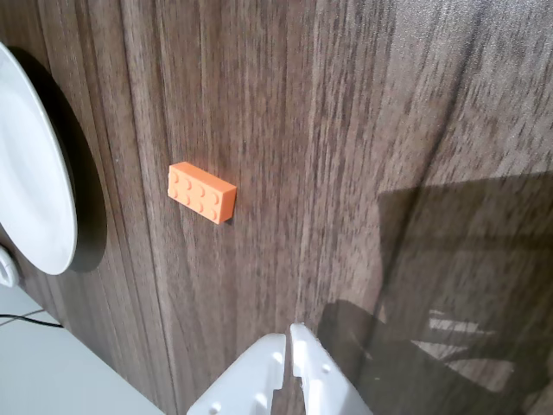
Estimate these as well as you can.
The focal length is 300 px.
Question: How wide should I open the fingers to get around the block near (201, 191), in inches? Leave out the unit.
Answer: 0.8

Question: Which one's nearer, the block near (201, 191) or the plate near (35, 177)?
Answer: block

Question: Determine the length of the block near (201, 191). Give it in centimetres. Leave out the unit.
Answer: 3.7

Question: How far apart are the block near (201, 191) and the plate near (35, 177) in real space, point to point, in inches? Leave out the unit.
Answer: 7.8

